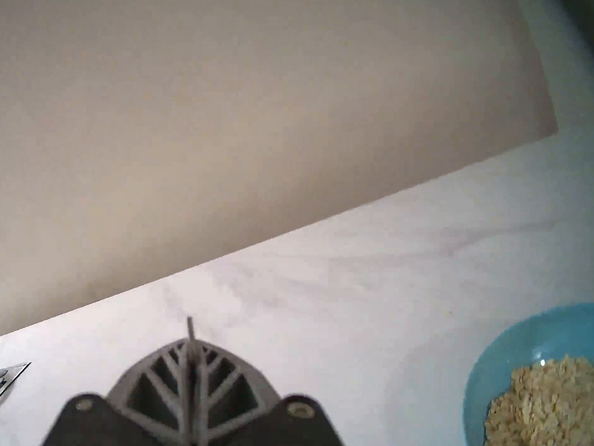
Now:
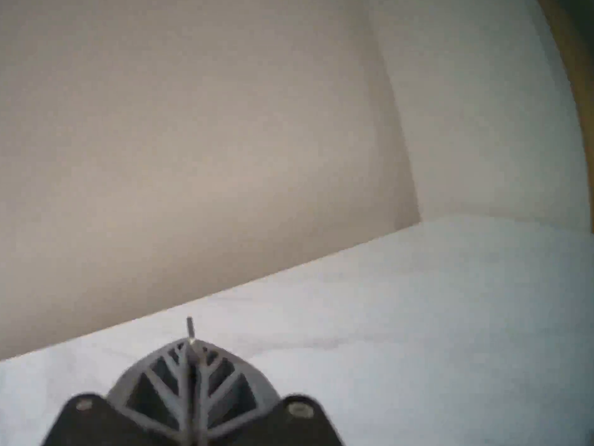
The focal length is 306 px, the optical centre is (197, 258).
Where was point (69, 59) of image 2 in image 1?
out of view
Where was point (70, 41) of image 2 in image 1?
out of view
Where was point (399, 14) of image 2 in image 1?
out of view
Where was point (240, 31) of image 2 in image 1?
out of view
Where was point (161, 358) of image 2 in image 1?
on the gripper
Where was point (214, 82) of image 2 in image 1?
out of view
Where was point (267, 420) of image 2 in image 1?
on the gripper
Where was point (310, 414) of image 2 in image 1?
on the gripper
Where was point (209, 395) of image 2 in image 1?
on the gripper
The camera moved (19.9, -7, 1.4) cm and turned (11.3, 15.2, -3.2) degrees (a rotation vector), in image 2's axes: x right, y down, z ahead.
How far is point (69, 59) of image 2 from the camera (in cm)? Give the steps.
In image 1: out of view, so can't triangulate
Estimated depth: about 76.7 cm
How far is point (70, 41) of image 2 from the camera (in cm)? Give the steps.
In image 1: out of view, so can't triangulate
Estimated depth: about 75.6 cm
